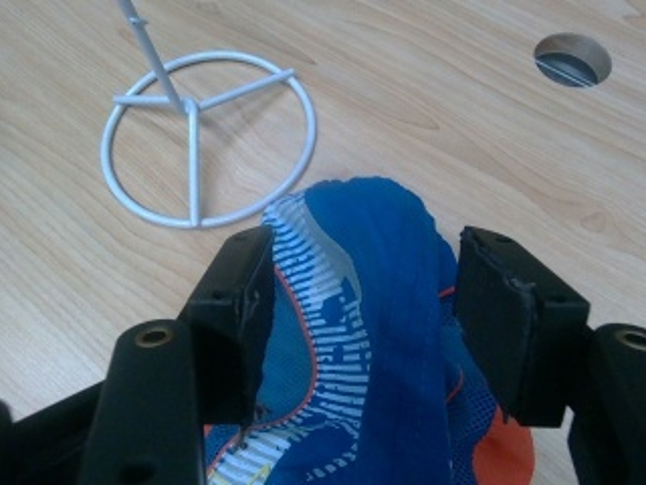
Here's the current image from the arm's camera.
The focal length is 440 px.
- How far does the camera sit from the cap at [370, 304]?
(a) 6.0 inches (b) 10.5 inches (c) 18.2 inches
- a
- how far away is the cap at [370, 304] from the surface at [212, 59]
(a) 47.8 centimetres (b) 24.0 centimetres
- b
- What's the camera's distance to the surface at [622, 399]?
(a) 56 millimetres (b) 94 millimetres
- a
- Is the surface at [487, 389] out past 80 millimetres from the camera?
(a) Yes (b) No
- a
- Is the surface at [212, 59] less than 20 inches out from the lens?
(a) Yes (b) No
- a
